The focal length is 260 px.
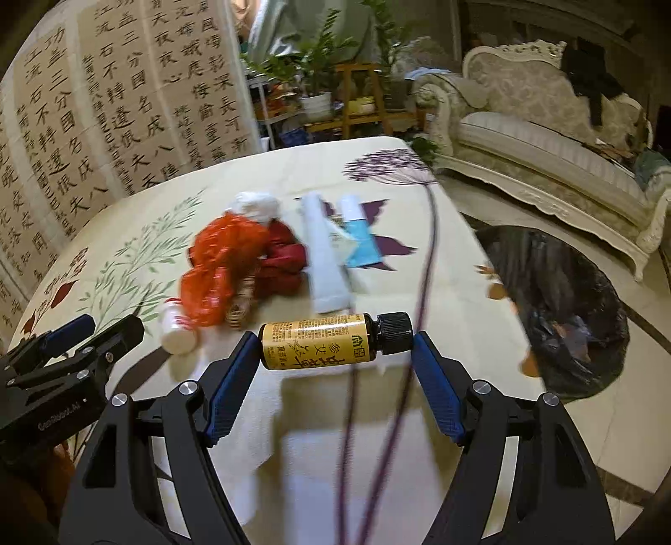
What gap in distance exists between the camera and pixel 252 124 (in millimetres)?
946

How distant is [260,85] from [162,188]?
94.6cm

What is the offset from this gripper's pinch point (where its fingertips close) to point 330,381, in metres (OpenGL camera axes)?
(-0.004, -0.023, -0.001)

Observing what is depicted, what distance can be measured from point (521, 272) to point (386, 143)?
292mm

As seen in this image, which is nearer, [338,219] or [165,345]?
[165,345]

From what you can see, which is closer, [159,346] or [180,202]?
[159,346]

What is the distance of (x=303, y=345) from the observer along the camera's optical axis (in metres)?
0.109

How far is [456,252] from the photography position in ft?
0.601

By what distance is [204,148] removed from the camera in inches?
33.86

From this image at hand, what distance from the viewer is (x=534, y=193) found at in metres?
1.091

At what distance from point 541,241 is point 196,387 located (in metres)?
0.434

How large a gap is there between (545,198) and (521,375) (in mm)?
1490

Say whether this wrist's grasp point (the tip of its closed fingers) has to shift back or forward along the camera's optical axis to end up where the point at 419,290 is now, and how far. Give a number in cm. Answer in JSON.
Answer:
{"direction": "forward", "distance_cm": 3.5}

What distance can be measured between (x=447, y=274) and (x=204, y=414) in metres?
0.165

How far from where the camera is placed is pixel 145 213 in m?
0.346

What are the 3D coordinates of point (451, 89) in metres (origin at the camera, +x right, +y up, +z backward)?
(0.660, 1.040, -1.108)

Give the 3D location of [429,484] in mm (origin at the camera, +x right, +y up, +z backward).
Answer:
(43, -98, -83)

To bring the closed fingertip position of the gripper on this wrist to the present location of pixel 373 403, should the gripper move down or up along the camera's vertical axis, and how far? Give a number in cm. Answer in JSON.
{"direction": "down", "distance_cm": 3.1}

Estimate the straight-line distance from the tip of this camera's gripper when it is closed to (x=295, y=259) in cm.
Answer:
6.3

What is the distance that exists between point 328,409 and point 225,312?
0.283ft

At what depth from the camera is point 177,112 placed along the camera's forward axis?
699 mm

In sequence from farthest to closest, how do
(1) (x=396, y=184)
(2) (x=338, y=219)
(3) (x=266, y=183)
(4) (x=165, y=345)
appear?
(3) (x=266, y=183)
(1) (x=396, y=184)
(2) (x=338, y=219)
(4) (x=165, y=345)

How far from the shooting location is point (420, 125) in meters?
2.294

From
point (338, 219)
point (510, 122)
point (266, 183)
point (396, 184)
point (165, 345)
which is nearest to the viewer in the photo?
point (165, 345)

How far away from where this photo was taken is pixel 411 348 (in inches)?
4.37

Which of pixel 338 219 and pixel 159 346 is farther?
pixel 338 219

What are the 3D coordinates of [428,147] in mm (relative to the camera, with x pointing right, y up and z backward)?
(531, 706, -1301)
